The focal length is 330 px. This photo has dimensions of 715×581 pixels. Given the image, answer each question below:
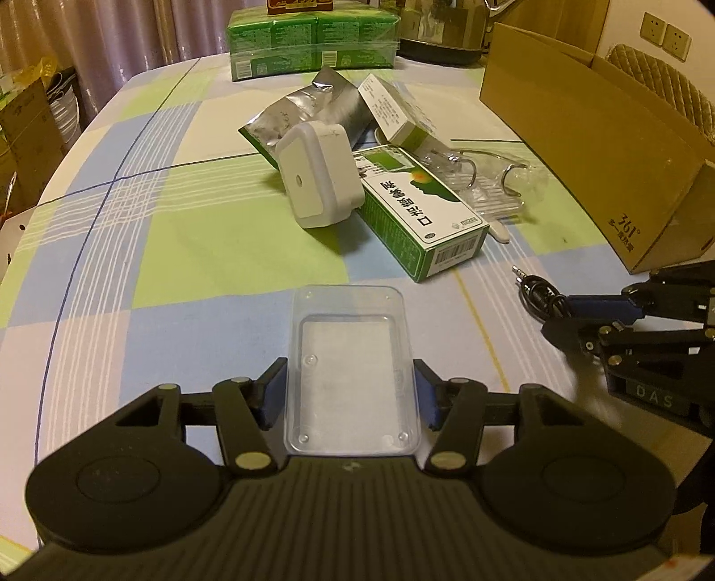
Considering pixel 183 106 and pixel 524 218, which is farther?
pixel 183 106

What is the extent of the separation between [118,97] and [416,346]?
641 mm

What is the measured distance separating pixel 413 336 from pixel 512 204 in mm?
147

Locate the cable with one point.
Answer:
(536,291)

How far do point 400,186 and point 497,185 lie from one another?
0.09 meters

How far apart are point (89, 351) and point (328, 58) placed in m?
0.49

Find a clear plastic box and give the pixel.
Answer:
[351,358]

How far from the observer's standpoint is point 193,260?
0.695 feet

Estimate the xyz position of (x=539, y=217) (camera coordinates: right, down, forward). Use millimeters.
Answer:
(163, -59, 256)

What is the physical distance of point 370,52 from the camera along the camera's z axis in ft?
1.42

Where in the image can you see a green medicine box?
(420, 210)

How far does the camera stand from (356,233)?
0.759 feet

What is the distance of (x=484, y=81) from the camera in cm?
38.4

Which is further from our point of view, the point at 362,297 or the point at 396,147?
the point at 396,147

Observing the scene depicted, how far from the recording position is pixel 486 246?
230 mm

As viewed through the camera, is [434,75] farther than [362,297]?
Yes

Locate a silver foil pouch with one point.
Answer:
(304,116)

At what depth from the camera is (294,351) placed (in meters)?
0.16

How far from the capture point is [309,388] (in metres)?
0.15

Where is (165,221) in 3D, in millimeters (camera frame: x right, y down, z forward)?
(-151, -51, 236)

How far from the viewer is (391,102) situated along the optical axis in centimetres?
26.2

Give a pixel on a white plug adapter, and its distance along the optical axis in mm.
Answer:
(320, 174), 180 mm
